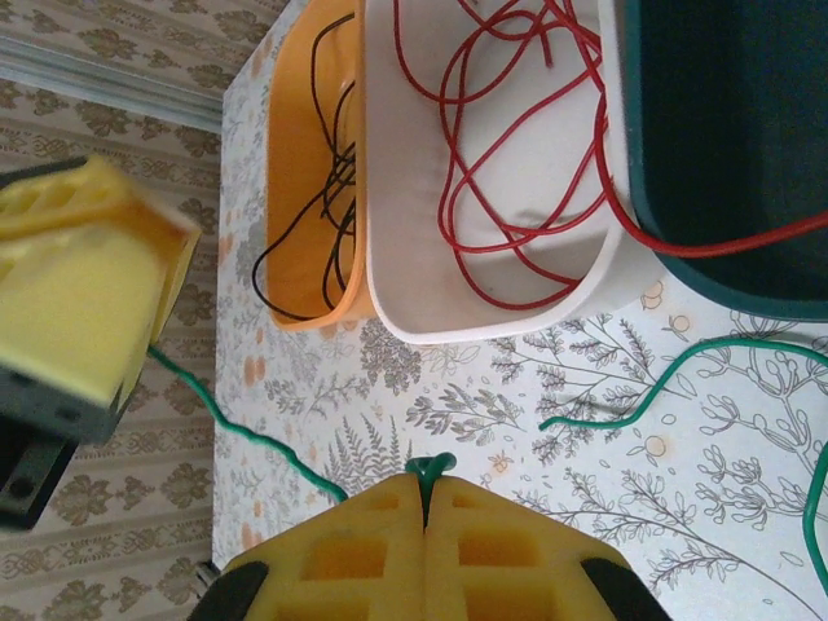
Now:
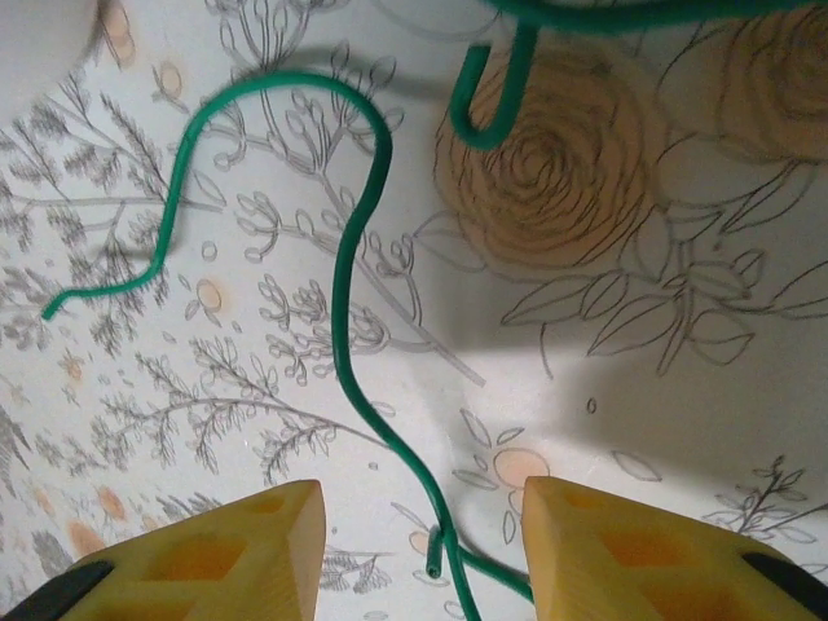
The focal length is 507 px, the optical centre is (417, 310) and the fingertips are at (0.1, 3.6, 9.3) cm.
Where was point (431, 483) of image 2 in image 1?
out of view
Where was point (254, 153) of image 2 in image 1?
[732, 374]
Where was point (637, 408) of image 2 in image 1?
out of view
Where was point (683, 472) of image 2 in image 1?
out of view
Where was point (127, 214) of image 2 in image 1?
[607, 383]
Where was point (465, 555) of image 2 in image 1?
out of view
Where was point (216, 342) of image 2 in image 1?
[648, 476]
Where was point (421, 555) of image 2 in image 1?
out of view
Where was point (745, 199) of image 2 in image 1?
out of view
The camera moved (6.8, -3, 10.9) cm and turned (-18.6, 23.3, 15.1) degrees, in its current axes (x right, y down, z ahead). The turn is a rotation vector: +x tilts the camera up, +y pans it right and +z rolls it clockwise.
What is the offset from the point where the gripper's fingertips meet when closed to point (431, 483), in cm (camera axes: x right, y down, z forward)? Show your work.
In image 1: out of view, so can't triangulate
Depth ≈ 12.3 cm
Right of the camera = (x - centre x) · depth / focal length = (431 - 417) · 12.3 / 507 = 0.3 cm
Down from the camera = (y - centre y) · depth / focal length = (483 - 310) · 12.3 / 507 = 4.2 cm
From the fingertips = (right, down, depth) - fingertips = (0.3, 4.2, 12.3) - (0.1, 3.6, 9.3) = (0.2, 0.6, 3.0) cm
Between the fingers? no
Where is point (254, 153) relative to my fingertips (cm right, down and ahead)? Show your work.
In image 1: (732, 374)
Lens distortion: small
With the camera's turn undone = (732, 374) rotated by (18.6, -23.3, -15.1) degrees = (484, 160)
Shift in x = 484 - 254 = 230 px
Pixels from centre = 484 - 417 = 67 px
Depth = (focal length · move right - pixels from centre · move ahead) / shift = (507 · 6.8 - 67 · 10.9) / 230 = (3447.6 - 730.3) / 230 = 2717.3 / 230 = 11.8 cm
Right of the camera = (x - centre x) · depth / focal length = (254 - 417) · 11.8 / 507 = -3.8 cm
Down from the camera = (y - centre y) · depth / focal length = (153 - 310) · 11.8 / 507 = -3.7 cm
From the fingertips = (right, down, depth) - fingertips = (-3.8, -3.7, 11.8) - (0.1, 3.6, 9.3) = (-3.9, -7.3, 2.5) cm
Between the fingers? no
